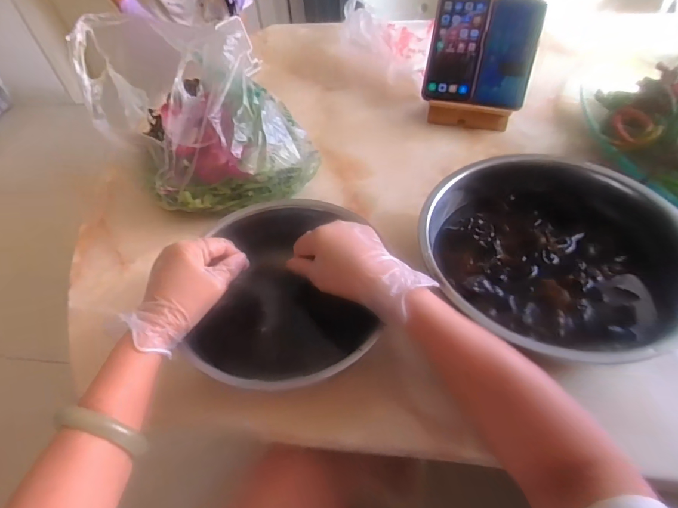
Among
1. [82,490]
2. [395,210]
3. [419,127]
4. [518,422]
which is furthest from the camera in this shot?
[419,127]

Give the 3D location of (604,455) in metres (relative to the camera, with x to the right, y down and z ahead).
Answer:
(0.194, 0.148, 0.310)

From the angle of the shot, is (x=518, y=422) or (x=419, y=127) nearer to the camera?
(x=518, y=422)

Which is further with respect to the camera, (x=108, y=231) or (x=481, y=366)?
(x=108, y=231)

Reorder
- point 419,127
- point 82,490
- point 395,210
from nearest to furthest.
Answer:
point 82,490 → point 395,210 → point 419,127

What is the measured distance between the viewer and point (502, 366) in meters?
0.331

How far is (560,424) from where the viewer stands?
0.318 meters

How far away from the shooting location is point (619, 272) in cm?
44.5

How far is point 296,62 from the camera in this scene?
34.46 inches

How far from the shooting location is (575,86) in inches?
29.18

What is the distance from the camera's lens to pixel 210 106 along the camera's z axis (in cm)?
52.0

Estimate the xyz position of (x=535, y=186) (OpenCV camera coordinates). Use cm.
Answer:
(22.9, -7.9, 49.1)

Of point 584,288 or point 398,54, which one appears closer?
point 584,288

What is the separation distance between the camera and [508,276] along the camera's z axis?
44.3cm

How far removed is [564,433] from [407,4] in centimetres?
132.9

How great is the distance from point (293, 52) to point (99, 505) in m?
0.884

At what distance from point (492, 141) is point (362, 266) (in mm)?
432

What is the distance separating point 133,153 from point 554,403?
0.579m

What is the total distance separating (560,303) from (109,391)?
408 mm

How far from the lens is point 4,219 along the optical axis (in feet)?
6.834

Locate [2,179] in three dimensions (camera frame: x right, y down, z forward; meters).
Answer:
(-1.817, -0.406, 2.171)

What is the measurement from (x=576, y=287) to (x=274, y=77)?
0.684 metres

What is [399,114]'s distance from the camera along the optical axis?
28.58 inches
